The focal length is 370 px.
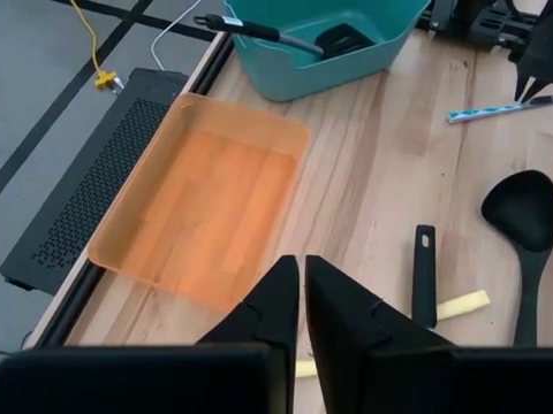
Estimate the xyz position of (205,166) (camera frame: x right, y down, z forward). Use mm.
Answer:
(-101, -58, 527)

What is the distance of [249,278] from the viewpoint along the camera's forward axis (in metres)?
0.455

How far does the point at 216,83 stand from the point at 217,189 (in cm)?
19.6

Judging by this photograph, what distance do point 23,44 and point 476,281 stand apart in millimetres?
2249

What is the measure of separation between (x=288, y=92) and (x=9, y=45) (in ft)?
6.487

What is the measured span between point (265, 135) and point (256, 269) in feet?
0.623

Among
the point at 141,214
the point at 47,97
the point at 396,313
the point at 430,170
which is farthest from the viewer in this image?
the point at 47,97

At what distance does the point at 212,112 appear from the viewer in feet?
1.706

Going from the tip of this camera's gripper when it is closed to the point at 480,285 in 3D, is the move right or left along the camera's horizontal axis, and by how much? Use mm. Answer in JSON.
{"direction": "right", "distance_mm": 240}

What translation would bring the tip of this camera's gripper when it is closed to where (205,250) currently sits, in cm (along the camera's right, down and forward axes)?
(-9.8, 3.5, 36.1)

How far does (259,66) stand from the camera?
0.517 m

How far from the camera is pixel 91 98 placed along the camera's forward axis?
1.681m

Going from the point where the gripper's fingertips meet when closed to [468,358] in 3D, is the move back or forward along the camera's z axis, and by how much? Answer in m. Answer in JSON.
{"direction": "back", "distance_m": 0.074}

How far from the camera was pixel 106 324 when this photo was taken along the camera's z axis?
427 mm

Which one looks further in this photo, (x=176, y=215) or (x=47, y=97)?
(x=47, y=97)

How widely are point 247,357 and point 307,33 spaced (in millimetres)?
688

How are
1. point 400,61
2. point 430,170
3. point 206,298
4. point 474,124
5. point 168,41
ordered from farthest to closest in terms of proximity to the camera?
point 168,41 → point 400,61 → point 474,124 → point 430,170 → point 206,298

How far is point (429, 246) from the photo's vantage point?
1.454 feet

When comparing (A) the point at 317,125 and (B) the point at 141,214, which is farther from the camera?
(A) the point at 317,125

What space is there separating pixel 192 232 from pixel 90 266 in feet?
0.425

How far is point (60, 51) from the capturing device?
1820 mm

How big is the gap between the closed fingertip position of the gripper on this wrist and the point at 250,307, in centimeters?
3.9

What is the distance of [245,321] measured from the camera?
67 mm

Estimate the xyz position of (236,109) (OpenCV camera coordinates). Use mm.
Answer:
(-54, -132, 506)

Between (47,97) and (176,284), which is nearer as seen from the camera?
(176,284)

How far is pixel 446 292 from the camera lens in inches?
17.72

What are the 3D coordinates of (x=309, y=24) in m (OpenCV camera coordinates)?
(0.057, -0.319, 0.653)
